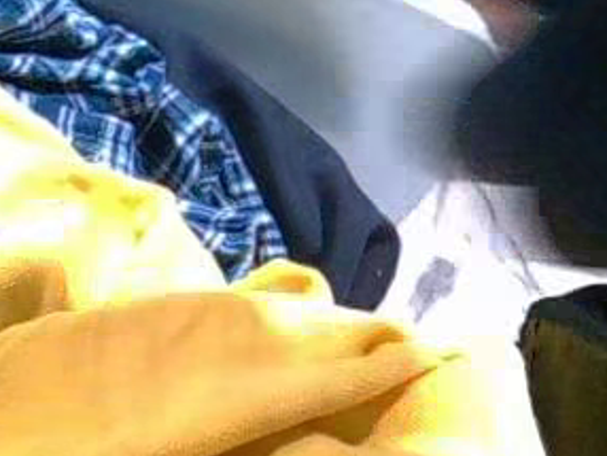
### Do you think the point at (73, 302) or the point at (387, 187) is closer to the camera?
the point at (73, 302)

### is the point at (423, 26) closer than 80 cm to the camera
yes

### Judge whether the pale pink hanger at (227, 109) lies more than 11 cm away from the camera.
not found

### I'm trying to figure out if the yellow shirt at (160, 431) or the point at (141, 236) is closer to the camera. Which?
the yellow shirt at (160, 431)

